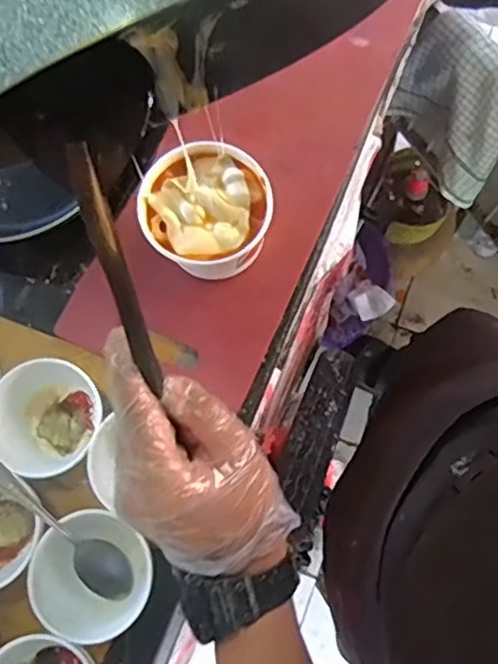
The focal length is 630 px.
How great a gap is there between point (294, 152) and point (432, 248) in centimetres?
82.2

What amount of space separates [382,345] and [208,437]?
1.12 metres

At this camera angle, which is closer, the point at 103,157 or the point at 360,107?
the point at 103,157

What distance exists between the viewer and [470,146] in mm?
943

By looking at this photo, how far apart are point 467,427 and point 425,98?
69.1 centimetres

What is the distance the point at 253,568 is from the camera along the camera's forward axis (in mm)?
382

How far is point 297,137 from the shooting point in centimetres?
61.2

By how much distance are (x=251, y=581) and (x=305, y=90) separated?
457mm

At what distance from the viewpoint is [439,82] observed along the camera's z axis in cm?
91.2

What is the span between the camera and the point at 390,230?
127.3 centimetres

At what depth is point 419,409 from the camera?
0.61 meters

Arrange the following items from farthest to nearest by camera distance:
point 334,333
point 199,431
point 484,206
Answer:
point 334,333 > point 484,206 > point 199,431

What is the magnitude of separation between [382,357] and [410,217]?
319mm

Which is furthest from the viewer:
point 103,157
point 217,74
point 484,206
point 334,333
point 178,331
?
point 334,333

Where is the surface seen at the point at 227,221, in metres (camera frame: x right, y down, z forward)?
(-0.017, -0.092, 0.524)

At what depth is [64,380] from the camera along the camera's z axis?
21.61 inches

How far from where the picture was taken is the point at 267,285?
0.57 m

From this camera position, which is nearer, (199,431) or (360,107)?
(199,431)

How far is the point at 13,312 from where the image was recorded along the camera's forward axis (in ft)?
1.95

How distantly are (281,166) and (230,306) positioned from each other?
14.6 centimetres

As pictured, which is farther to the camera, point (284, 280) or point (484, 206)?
point (484, 206)

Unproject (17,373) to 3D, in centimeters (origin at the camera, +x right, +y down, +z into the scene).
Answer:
(-19.3, 3.4, 54.2)

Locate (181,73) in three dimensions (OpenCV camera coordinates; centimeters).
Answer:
(-4.4, -17.1, 41.4)
